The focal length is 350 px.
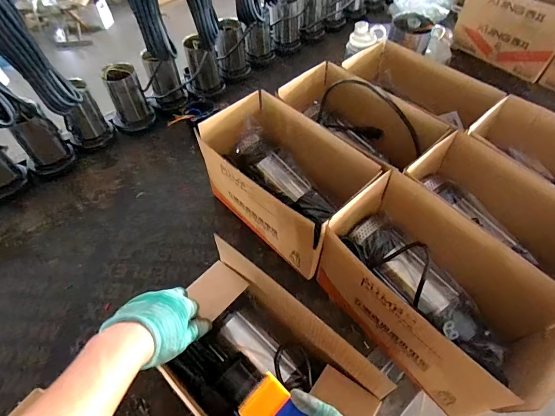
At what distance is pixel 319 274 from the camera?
2.292 ft

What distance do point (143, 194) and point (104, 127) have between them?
0.257 meters

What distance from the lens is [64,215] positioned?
0.846m

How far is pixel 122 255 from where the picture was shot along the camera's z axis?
0.783 m

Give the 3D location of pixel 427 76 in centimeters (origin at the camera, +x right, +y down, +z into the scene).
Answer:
(36.6, -32.3, 84.8)

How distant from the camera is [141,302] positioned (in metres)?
0.444

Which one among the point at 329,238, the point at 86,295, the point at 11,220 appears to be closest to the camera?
the point at 329,238

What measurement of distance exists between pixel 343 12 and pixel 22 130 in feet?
3.630

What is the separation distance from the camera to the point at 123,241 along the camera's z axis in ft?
2.652

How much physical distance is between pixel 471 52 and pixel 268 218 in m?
1.008

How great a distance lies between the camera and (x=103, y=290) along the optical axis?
0.729 meters

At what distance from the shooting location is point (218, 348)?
0.572 m

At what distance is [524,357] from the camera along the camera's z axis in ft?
1.908

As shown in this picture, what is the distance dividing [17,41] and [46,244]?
452mm

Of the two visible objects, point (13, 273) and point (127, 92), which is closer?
point (13, 273)

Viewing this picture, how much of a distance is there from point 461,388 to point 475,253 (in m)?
0.207

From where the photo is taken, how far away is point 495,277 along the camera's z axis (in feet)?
1.849

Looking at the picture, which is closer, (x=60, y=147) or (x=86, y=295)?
(x=86, y=295)

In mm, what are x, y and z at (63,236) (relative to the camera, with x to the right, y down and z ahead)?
(-502, 66, 813)

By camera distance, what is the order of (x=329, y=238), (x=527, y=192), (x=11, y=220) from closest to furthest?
(x=329, y=238), (x=527, y=192), (x=11, y=220)

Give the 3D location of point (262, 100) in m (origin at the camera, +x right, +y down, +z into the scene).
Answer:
(-0.034, -0.241, 0.778)

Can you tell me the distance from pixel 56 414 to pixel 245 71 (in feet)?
3.504

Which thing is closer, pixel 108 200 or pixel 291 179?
pixel 291 179
